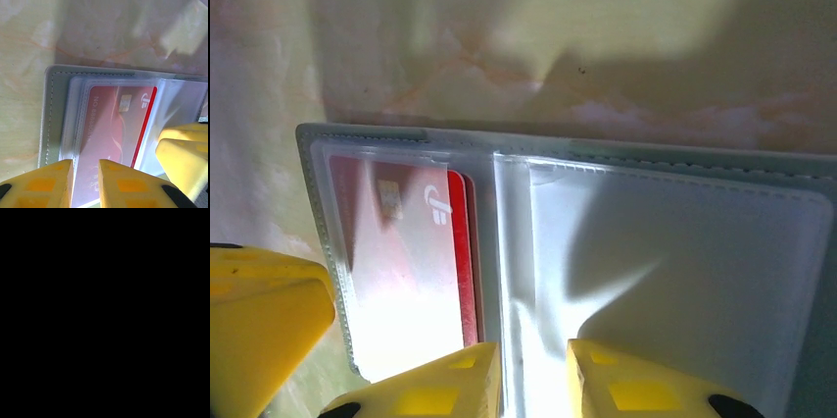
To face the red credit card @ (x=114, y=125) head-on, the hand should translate 2 centimeters to the right and 1 centimeter up.
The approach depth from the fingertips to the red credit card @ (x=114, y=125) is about 2 centimeters.
